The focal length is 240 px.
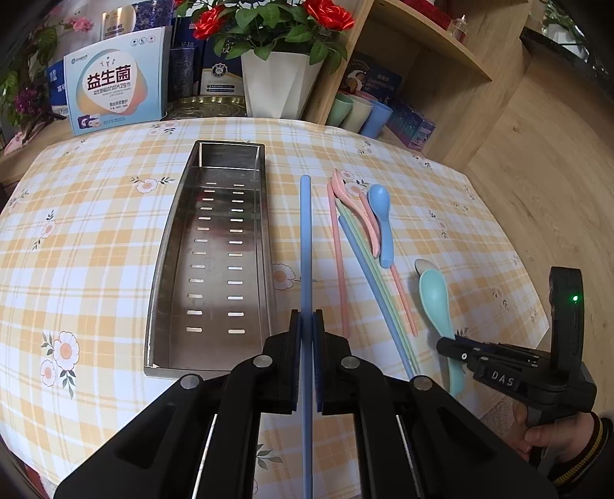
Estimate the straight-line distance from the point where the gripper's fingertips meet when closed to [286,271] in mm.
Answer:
112

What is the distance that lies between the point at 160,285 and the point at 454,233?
18.18 inches

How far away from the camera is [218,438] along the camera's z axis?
0.04m

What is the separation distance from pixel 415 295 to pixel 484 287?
18.5 cm

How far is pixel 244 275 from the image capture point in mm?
223

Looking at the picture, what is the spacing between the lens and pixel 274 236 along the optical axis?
0.858ft

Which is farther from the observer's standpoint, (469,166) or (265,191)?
(469,166)

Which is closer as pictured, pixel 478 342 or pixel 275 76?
pixel 478 342

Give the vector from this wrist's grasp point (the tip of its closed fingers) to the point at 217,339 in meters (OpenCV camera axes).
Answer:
(-0.073, 0.036, 0.049)

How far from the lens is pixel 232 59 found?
464 mm

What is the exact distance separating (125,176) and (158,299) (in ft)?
0.77

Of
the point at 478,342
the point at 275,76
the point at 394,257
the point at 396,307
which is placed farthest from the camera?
the point at 275,76

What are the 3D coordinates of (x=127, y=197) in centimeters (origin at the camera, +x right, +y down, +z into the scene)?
(-22.9, -7.4, 23.4)

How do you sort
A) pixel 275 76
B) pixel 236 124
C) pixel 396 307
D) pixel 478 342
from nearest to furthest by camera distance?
pixel 478 342, pixel 396 307, pixel 275 76, pixel 236 124

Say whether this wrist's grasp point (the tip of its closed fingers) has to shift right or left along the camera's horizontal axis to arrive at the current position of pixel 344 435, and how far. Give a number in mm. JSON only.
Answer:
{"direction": "right", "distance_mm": 33}

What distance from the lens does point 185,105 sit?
0.46 meters

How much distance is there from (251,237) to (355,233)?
128mm

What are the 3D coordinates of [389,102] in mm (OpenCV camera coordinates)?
(301, -548, 681)

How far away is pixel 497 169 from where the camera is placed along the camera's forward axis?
0.51 metres

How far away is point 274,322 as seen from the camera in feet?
0.56

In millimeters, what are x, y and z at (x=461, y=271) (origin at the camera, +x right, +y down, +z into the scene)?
(250, 26, 321)

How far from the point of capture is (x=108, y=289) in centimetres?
16.8

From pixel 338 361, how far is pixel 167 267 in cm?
16.4

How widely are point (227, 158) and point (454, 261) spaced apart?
38.2 cm

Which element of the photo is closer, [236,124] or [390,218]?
[390,218]

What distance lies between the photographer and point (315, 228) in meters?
0.29

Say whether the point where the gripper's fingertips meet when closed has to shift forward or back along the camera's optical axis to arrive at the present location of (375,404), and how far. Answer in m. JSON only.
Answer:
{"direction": "back", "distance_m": 0.074}
